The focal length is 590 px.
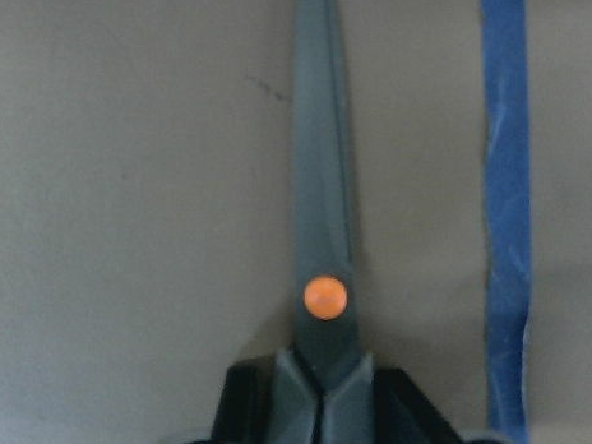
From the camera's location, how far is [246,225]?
0.474 feet

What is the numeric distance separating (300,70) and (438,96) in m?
0.033

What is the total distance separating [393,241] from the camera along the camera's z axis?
0.478 ft

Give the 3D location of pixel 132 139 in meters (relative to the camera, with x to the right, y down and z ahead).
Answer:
(-0.040, -0.020, 0.140)

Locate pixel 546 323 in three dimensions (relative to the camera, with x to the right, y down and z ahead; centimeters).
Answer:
(6.2, 2.5, 15.0)

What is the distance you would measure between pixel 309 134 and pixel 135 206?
1.81 inches

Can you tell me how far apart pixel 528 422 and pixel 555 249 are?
0.046 meters

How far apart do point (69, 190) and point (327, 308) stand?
0.069 meters

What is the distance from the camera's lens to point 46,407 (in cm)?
15.5

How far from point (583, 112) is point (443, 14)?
0.040 m

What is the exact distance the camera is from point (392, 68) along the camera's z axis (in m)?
0.137

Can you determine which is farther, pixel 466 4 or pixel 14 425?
pixel 14 425

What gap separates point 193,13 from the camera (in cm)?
13.4

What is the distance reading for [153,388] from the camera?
0.506 feet

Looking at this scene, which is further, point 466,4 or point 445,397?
point 445,397

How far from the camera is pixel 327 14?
133mm

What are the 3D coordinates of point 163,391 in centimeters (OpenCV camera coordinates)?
(-3.4, 4.4, 15.4)

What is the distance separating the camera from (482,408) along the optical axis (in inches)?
6.11

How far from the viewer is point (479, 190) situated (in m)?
0.143
